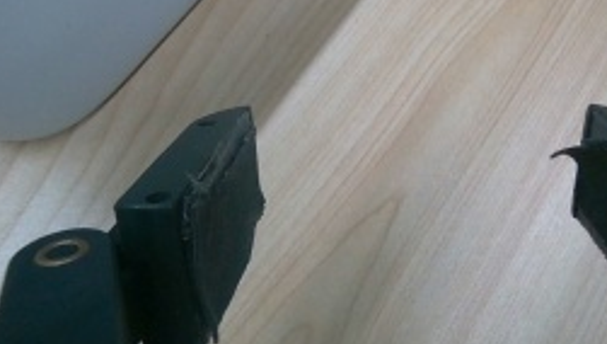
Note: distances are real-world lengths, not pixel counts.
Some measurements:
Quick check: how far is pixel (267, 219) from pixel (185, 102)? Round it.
2 in
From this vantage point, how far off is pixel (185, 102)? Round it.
7 in
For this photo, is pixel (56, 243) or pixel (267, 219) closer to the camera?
Pixel (56, 243)
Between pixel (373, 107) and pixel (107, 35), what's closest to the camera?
Pixel (107, 35)
